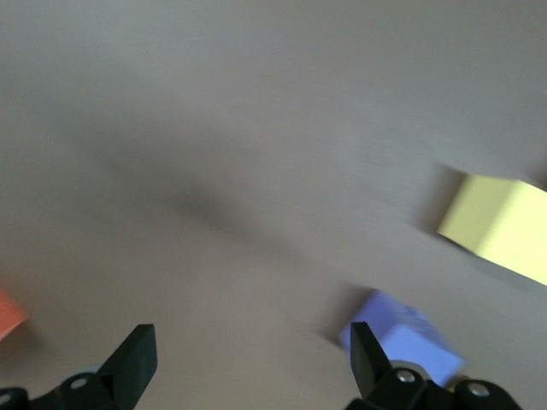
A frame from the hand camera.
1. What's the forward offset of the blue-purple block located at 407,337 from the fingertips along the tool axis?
around 8.4 centimeters
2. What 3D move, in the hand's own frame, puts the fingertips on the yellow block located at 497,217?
right: 17.4 centimeters, up: 4.2 centimeters and forward: 8.1 centimeters
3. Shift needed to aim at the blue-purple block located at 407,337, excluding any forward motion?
right: 11.3 centimeters and down: 5.2 centimeters
